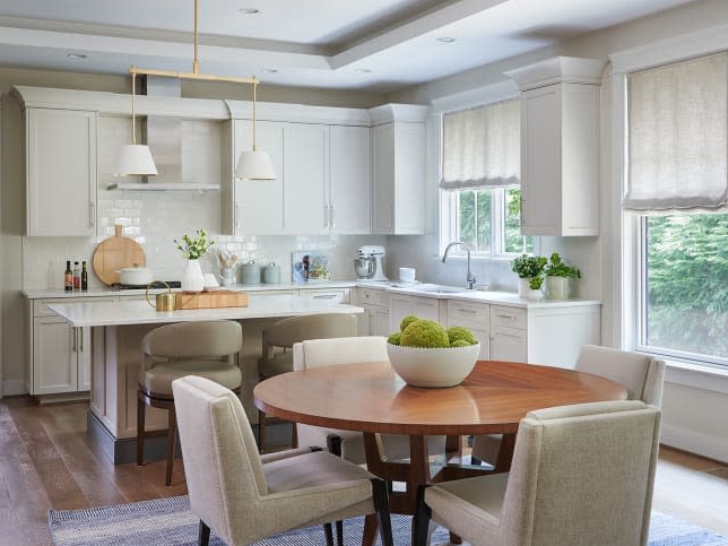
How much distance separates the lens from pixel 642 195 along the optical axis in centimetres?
524

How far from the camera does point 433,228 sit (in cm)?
733

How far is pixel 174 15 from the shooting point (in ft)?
18.8

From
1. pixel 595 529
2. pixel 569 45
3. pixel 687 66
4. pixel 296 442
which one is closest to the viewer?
pixel 595 529

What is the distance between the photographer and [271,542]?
3484 mm

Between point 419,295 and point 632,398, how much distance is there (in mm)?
3144

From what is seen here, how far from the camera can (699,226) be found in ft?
16.4

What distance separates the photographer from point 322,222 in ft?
24.6

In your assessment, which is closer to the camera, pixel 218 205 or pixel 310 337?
pixel 310 337

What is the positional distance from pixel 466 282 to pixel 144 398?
10.4 feet

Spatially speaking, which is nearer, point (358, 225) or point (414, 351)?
point (414, 351)

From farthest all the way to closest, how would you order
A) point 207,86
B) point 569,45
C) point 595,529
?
point 207,86, point 569,45, point 595,529

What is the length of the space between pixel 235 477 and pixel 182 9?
3906mm

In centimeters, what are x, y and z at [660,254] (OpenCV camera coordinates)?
(178, -11, 526)

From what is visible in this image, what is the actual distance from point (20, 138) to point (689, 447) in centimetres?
523

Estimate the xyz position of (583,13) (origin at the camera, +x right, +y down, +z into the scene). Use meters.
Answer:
(1.26, -1.50, 5.06)

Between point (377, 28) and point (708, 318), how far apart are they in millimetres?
2964

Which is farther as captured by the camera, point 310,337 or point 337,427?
point 310,337

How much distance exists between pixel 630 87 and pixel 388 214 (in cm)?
260

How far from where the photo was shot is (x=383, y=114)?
7.36 m

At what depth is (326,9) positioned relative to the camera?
221 inches

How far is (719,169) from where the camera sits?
15.5 feet

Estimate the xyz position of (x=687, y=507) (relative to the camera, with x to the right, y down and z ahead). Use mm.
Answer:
(1474, 1066, 3980)
